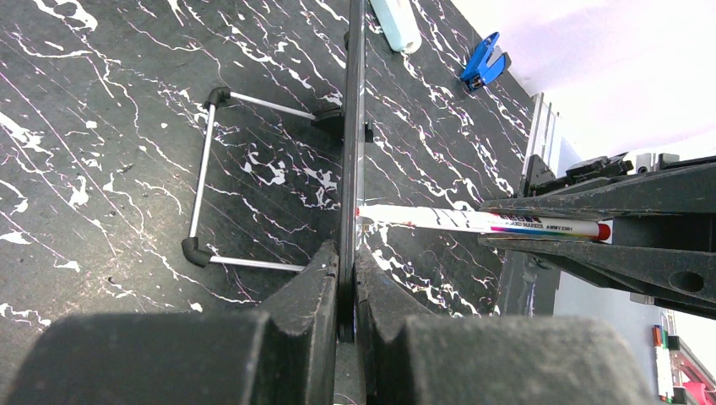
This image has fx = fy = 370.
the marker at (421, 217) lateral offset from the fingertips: 36 mm right.
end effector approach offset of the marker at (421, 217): 26 mm.
